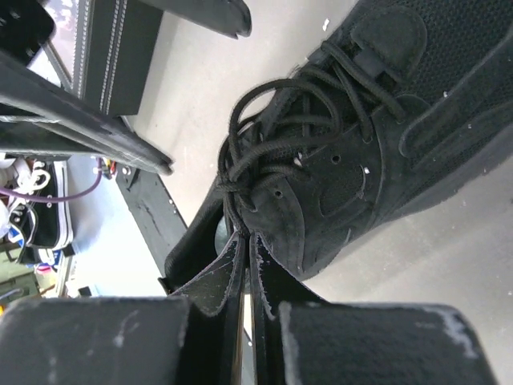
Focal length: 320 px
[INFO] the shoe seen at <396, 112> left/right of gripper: right
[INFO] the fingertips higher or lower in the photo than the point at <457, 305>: higher
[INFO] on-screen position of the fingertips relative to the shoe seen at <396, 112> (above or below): below
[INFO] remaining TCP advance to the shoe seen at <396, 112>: 2.6 centimeters
